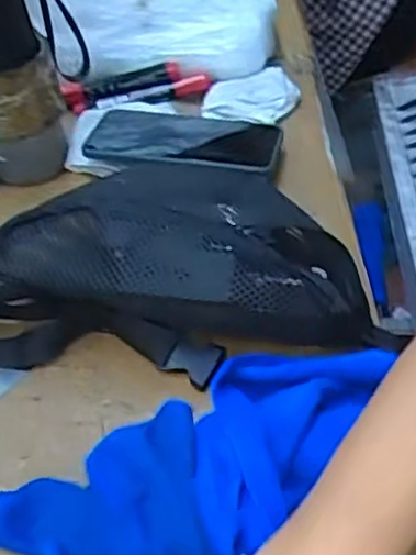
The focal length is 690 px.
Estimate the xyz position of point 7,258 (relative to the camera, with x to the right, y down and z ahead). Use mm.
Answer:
(-128, -10, 474)

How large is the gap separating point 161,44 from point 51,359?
350 mm

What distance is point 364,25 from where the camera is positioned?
104.8cm

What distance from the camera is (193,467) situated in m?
0.386

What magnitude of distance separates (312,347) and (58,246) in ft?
0.586

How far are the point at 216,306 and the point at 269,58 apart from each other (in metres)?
0.375

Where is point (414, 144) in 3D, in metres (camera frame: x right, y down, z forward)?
(0.293, -0.186, 0.975)

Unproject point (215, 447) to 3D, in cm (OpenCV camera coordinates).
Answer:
(0.5, 9.9, 39.7)

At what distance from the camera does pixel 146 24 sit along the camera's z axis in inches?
27.83

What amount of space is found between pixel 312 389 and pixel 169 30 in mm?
413

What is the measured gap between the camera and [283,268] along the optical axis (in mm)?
444

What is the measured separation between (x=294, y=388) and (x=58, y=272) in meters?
0.170

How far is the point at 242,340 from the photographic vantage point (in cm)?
47.0

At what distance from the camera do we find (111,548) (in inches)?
13.91

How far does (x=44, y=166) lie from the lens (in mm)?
655

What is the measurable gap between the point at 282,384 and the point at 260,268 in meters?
0.075

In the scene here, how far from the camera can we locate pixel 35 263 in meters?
0.469

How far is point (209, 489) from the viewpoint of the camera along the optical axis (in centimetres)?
37.4
